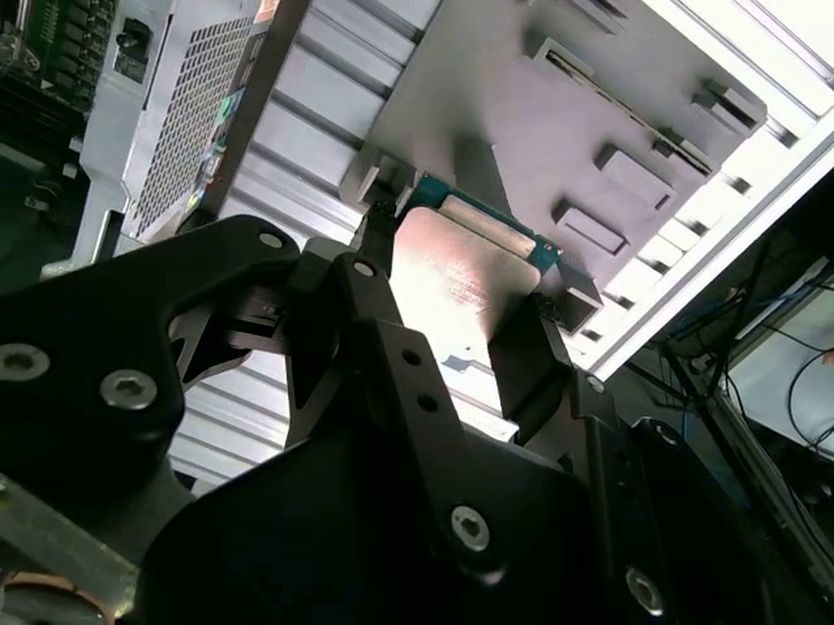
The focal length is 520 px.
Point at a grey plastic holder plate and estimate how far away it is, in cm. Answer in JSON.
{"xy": [476, 81], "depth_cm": 33.1}
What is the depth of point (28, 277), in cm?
27.1
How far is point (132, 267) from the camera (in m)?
0.081
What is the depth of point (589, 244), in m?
0.389
